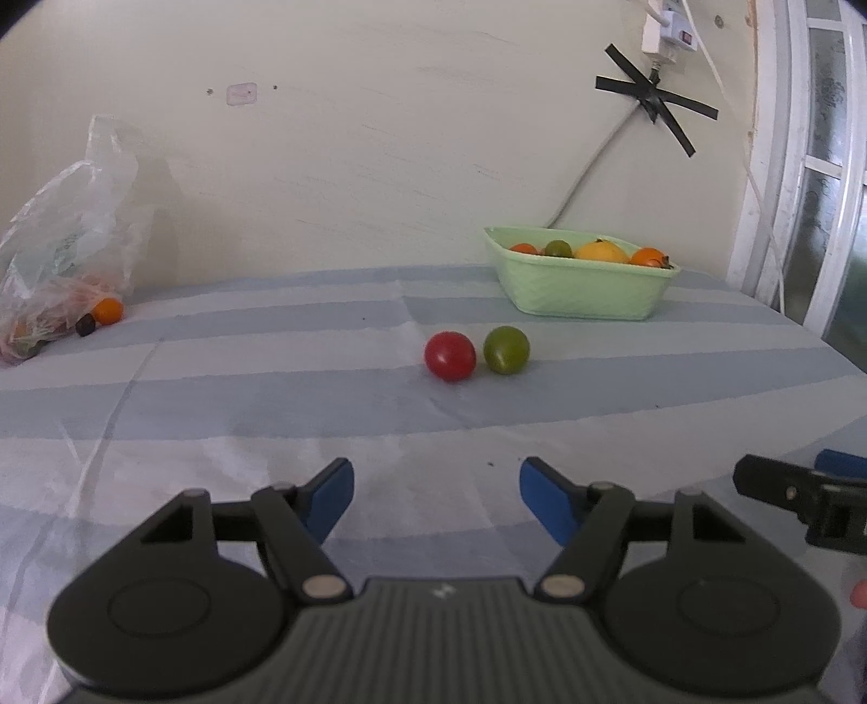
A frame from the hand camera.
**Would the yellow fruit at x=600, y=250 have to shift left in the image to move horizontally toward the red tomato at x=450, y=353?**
yes

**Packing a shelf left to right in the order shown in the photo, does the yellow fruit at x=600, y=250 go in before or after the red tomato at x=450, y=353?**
after

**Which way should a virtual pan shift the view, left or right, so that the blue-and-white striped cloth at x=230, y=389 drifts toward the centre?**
left

